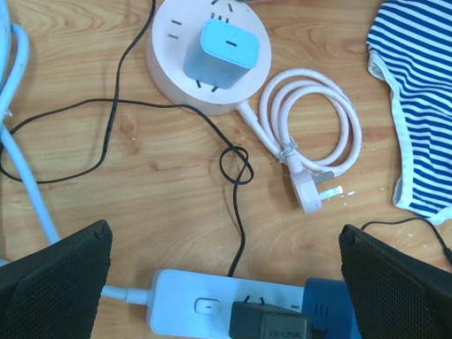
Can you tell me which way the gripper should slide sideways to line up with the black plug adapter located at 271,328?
right
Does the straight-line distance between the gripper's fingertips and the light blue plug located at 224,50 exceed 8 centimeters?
yes
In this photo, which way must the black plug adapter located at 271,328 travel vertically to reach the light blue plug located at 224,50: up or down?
up
